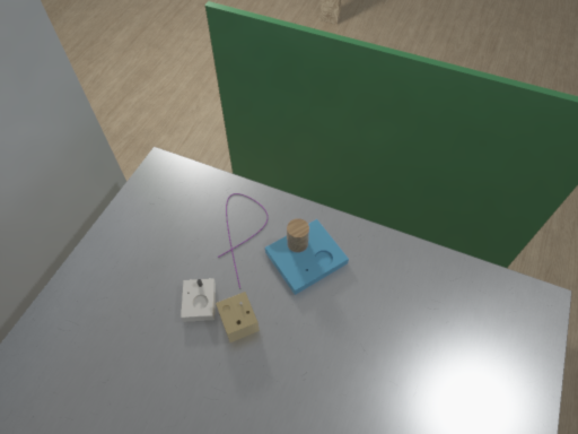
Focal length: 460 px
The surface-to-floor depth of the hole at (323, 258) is 0.8 centimetres.
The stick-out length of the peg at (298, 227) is 6.4 centimetres.
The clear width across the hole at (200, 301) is 3.2 centimetres.
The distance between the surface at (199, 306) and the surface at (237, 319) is 9.6 centimetres.
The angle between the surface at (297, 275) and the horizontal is 0°.
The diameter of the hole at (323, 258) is 3.9 centimetres.
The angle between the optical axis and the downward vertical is 33°.
